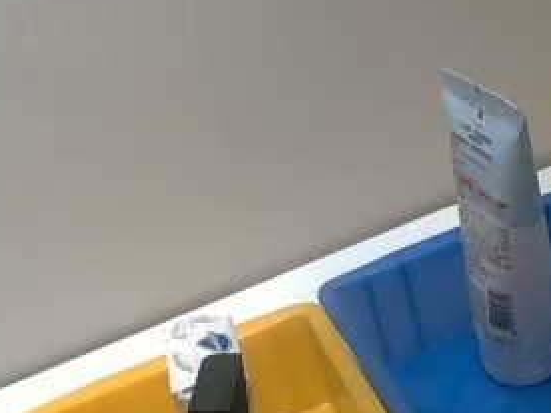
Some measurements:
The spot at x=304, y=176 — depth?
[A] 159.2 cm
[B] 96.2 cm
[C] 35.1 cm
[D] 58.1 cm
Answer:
D
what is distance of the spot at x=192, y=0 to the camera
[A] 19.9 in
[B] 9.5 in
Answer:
A
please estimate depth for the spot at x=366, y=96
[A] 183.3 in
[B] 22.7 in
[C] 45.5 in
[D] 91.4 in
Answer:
B
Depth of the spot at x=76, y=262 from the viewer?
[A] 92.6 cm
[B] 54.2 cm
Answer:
B
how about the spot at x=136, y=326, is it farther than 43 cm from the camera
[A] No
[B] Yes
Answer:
B
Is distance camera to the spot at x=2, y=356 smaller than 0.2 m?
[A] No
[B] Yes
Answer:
A
